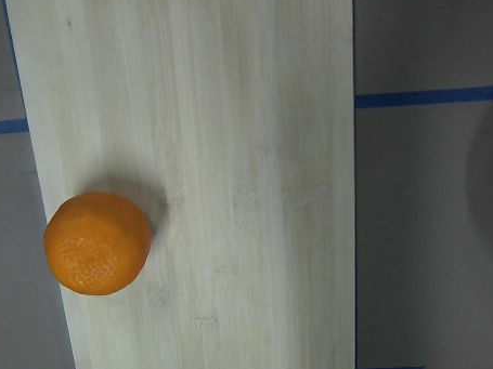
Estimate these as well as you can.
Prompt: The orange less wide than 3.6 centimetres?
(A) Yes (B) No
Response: B

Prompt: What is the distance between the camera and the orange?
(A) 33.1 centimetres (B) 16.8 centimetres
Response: A

